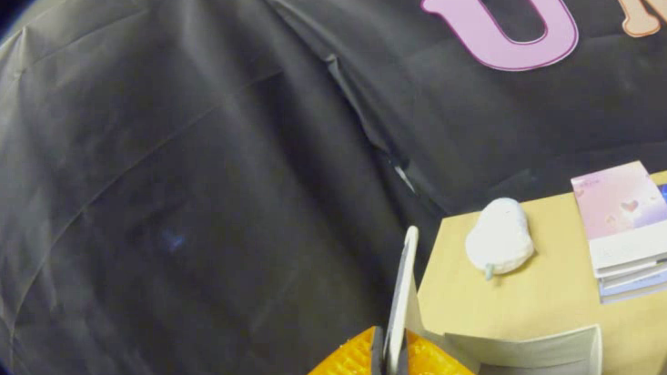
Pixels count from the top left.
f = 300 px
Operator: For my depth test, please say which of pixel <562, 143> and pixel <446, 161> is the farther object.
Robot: pixel <446, 161>
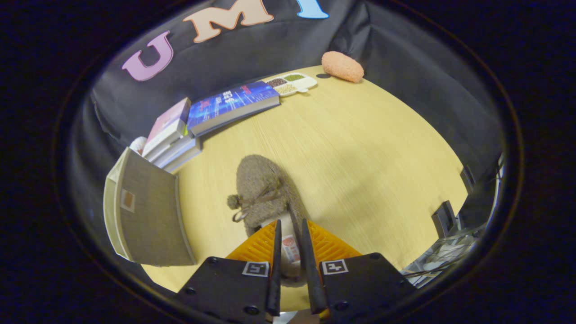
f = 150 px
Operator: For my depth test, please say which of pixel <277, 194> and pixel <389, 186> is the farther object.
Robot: pixel <389, 186>
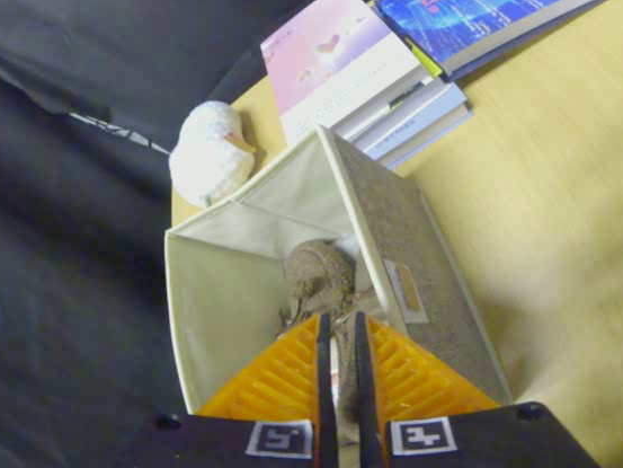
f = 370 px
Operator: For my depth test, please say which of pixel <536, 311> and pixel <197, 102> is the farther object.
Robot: pixel <197, 102>
